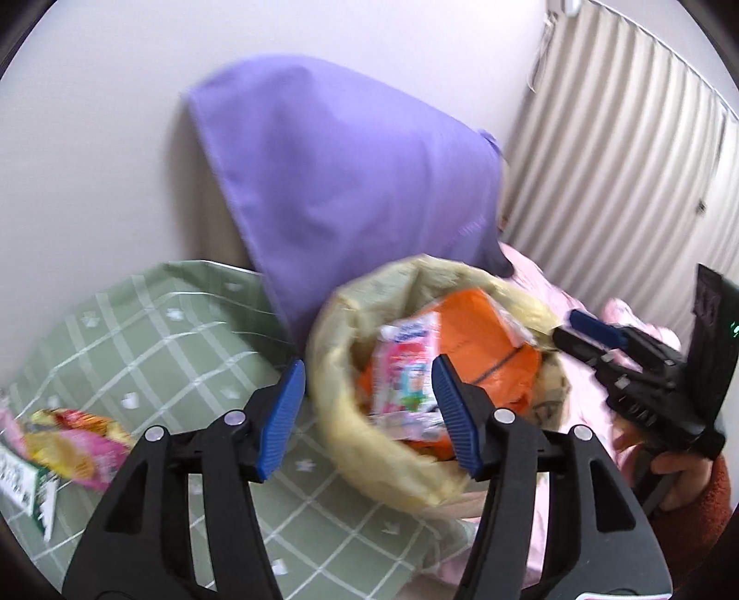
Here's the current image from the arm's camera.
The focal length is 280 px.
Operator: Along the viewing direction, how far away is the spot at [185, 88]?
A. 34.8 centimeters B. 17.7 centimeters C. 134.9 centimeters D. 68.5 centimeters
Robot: B. 17.7 centimeters
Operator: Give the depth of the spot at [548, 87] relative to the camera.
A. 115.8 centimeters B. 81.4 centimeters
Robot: A. 115.8 centimeters
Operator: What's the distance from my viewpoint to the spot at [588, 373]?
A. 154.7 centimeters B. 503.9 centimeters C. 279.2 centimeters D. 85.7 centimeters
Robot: D. 85.7 centimeters
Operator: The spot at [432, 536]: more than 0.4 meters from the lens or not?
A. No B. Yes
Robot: A. No
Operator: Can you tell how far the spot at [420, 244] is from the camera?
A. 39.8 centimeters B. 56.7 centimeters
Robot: A. 39.8 centimeters
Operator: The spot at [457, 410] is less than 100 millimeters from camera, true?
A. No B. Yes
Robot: B. Yes
